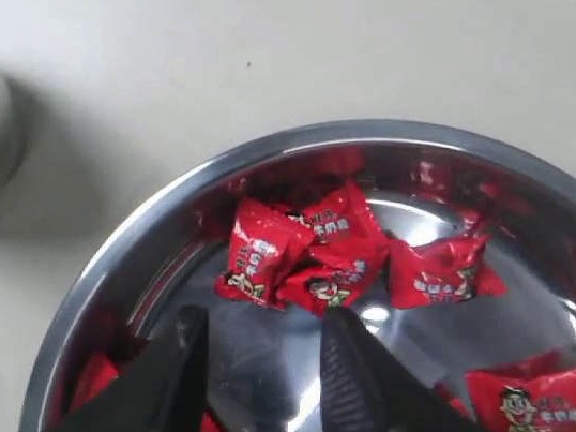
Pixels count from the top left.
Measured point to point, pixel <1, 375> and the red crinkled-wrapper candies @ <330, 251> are 6 in apart.
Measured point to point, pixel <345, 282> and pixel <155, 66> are 4 in apart.
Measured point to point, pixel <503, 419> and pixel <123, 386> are 7 in apart.
